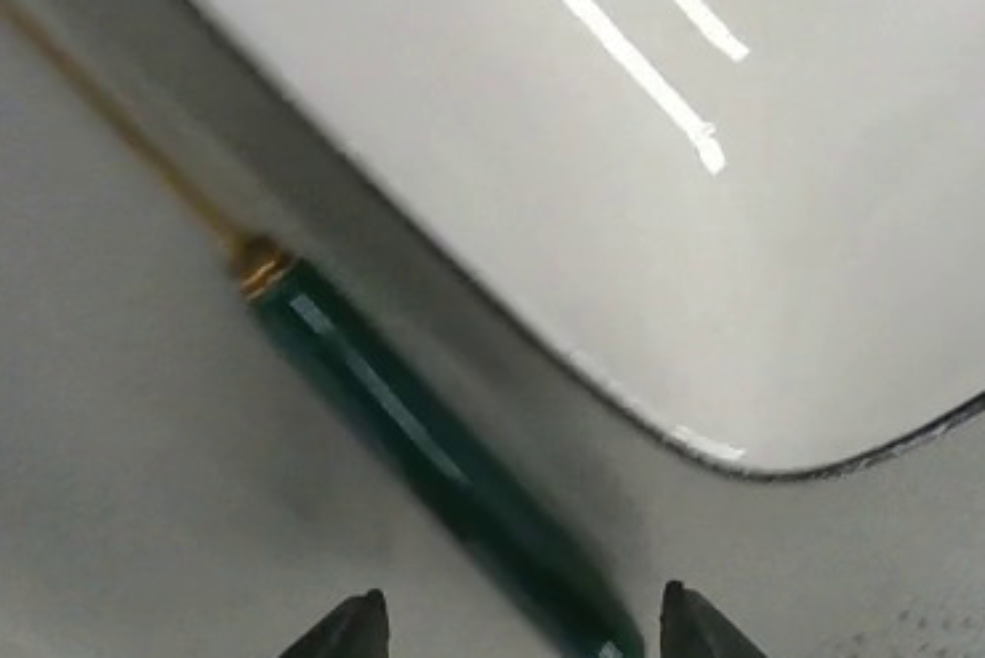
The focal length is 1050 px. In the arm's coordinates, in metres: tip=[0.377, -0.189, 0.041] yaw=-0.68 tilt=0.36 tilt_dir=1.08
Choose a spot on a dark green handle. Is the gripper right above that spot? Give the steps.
Dark green handle: at (347, 360)
Where the gripper would land: (523, 589)
Gap right in the image ≈ -0.022 m
Gap up in the image ≈ 0.037 m
Image right, in the arm's axes = (cos(yaw), sin(yaw)) = (cos(-0.68), sin(-0.68)) = (0.778, -0.629)
Image up, in the arm's axes = (-sin(yaw), cos(yaw)) = (0.629, 0.778)
Move = gap right × image right + gap up × image up = -0.022 × (0.778, -0.629) + 0.037 × (0.629, 0.778) = (0.006, 0.043) m
Goal = tip + move = (0.377, -0.189) + (0.006, 0.043) = (0.383, -0.146) m
Length of the move = √(0.006² + 0.043²) = 0.043 m
Lined up (within 0.02 m)? 0.043 ≥ 0.02, so no
